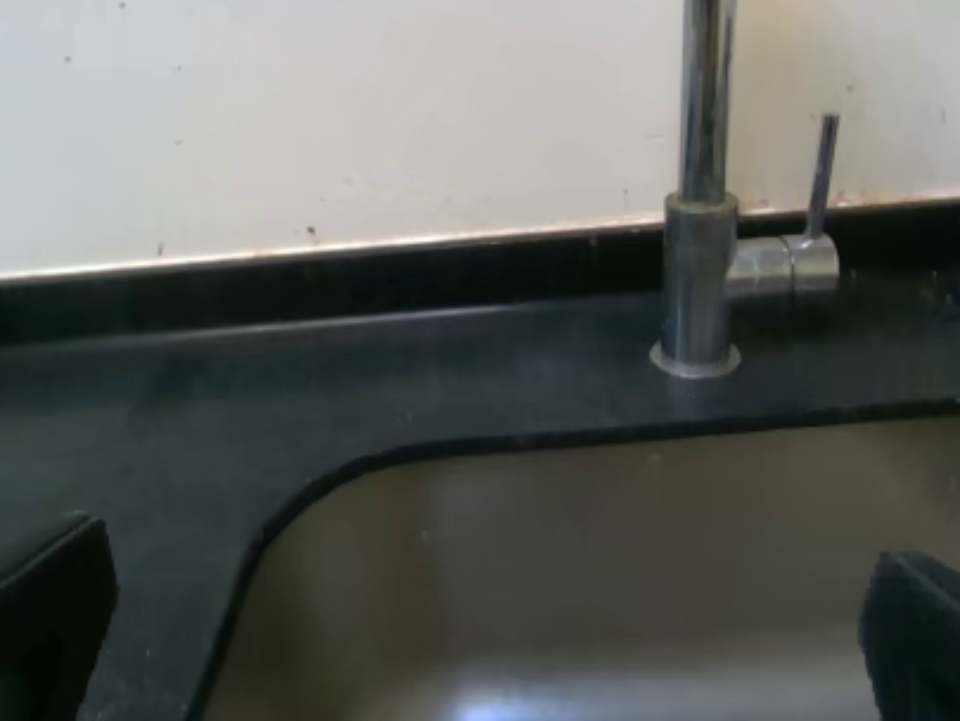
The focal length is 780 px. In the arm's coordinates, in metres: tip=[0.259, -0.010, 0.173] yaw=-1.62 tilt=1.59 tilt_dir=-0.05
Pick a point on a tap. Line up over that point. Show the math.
Tap: pixel (702, 129)
Going straight down, the gripper lands: below the image
Gap right in the image ≈ 0.092 m
Gap up in the image ≈ 0.294 m
Image right, in the arm's axes = (cos(yaw), sin(yaw)) = (cos(-1.62), sin(-1.62)) = (-0.049, -0.999)
Image up, in the arm's axes = (-sin(yaw), cos(yaw)) = (0.999, -0.049)
Move = gap right · image right + gap up · image up = 0.092 · (-0.049, -0.999) + 0.294 · (0.999, -0.049) = (0.289, -0.106) m
New position = tip + move = (0.259, -0.010) + (0.289, -0.106) = (0.548, -0.116) m
Distance to move = √(0.289² + (-0.106)²) = 0.308 m
Already lined up (within 0.02 m)? 0.308 ≥ 0.02, so no
